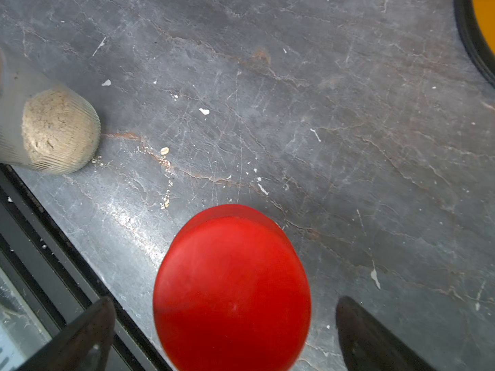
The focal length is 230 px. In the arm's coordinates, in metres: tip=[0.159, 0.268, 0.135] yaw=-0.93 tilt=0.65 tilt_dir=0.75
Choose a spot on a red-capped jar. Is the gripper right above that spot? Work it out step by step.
Red-capped jar: at (231, 276)
Going straight down, the gripper lands at: (227, 308)
Gap right in the image ≈ 0.003 m
Gap up in the image ≈ 0.015 m
Image right, in the arm's axes = (cos(yaw), sin(yaw)) = (cos(-0.93), sin(-0.93)) = (0.598, -0.802)
Image up, in the arm's axes = (-sin(yaw), cos(yaw)) = (0.802, 0.598)
Move = gap right · image right + gap up · image up = 0.003 · (0.598, -0.802) + 0.015 · (0.802, 0.598) = (0.014, 0.007) m
New position = tip + move = (0.159, 0.268) + (0.014, 0.007) = (0.173, 0.275) m
Length of the move = √(0.014² + 0.007²) = 0.016 m
Lined up (within 0.02 m)? 0.016 < 0.02, so yes
